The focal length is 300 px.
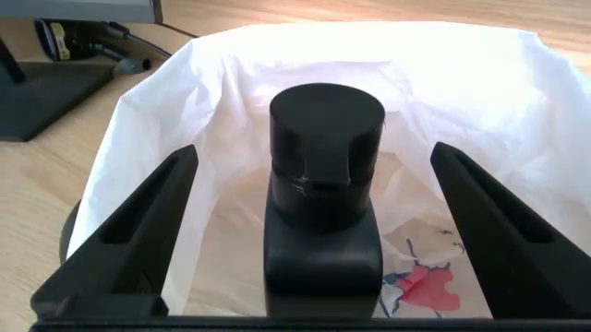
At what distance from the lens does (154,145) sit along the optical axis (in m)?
0.147

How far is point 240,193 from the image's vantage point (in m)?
0.248

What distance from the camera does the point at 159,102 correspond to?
0.148 metres

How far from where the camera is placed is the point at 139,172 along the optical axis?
13.6 centimetres

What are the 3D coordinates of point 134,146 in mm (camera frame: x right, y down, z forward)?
(-72, -9, 135)

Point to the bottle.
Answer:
[322,184]

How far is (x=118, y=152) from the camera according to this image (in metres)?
0.128

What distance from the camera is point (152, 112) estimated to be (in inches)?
5.74

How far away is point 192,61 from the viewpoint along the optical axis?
159 millimetres

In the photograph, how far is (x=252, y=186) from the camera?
25.3cm

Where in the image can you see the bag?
(231, 83)
